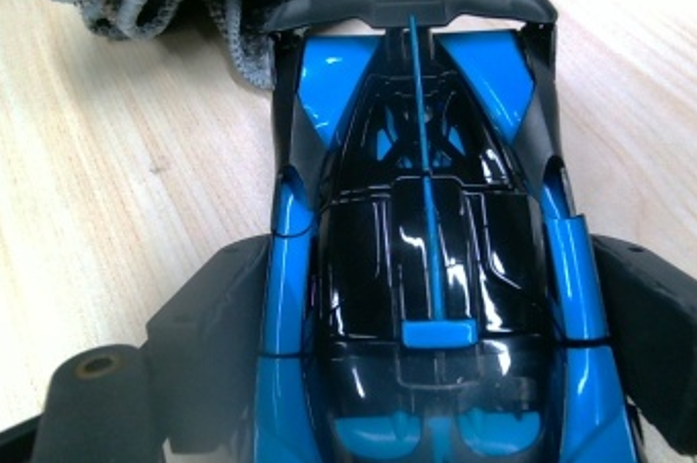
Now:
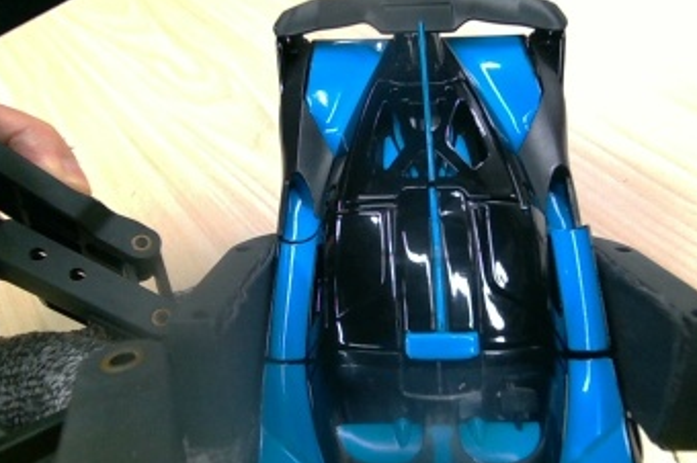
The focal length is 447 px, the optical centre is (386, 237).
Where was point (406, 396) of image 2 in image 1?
moved
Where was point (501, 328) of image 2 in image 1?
moved
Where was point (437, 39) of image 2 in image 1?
moved
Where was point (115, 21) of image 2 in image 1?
out of view
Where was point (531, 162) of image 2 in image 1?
moved
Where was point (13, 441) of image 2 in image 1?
on the gripper
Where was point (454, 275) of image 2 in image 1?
moved
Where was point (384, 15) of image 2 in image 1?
moved
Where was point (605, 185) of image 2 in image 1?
out of view
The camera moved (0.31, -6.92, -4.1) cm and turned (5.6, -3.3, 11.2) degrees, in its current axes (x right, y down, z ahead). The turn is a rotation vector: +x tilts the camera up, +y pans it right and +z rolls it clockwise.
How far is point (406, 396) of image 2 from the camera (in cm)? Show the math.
Same point in image 1: it moved, so can't triangulate
Estimated depth ≈ 7.7 cm
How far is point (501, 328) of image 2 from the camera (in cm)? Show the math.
Same point in image 1: it moved, so can't triangulate
Estimated depth ≈ 7.9 cm
